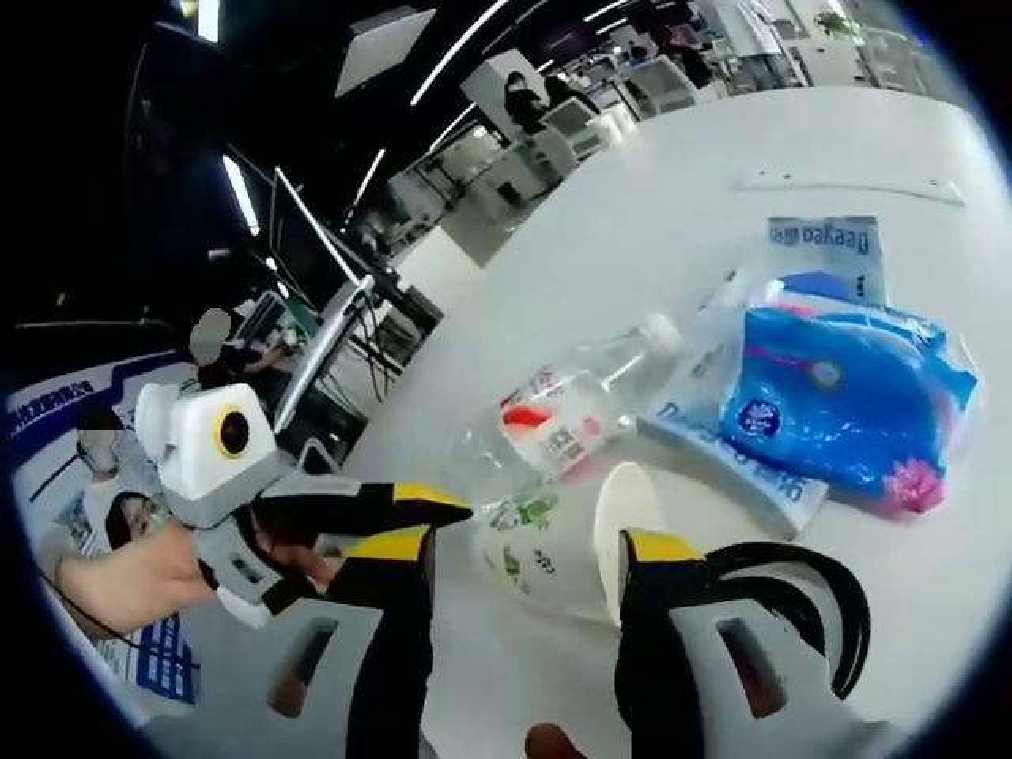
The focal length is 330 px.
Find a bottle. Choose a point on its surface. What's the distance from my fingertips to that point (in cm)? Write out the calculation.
Where the fingertips would meet: at (550, 521), depth ≈ 12.8 cm
Bottle: at (585, 396), depth ≈ 17.5 cm
Ahead = object depth - fingertip depth = 17.5 - 12.8 = 4.7 cm
Right of the fingertips ≈ 2.2 cm
Down from the fingertips ≈ -5.0 cm
Total distance = √(ahead² + right² + down²) = √(4.7² + 2.2² + (-5.0)²) = 7.2 cm
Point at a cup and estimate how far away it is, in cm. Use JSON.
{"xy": [546, 541], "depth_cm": 12.0}
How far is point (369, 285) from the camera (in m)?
0.437
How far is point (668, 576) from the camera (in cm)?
6.8
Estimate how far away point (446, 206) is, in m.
4.375
